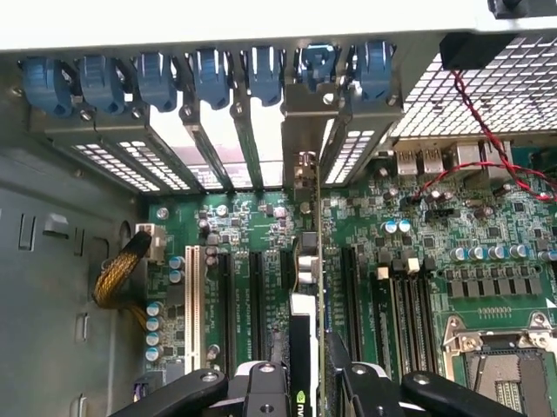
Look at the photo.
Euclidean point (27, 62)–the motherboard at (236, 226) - 15cm
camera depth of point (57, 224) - 15cm
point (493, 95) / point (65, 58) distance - 19cm
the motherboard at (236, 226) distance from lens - 24cm
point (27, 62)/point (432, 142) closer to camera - point (27, 62)
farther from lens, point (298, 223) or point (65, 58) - point (298, 223)
